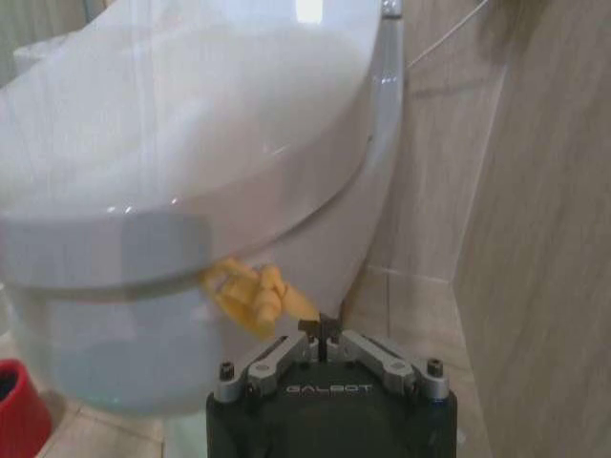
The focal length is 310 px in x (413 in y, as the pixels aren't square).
Prompt: I need to know: is pixel column 330, row 380 over 13 inches from the camera?
Response: No.

Prompt: how far away is pixel column 565, row 97 from the camera in this shot
Measure in inches. Roughly is fine.
Response: Approximately 17 inches.

Prompt: So how far is pixel column 585, row 152 from pixel column 330, row 380, in inches? Roughly is fine.
Response: Approximately 17 inches.

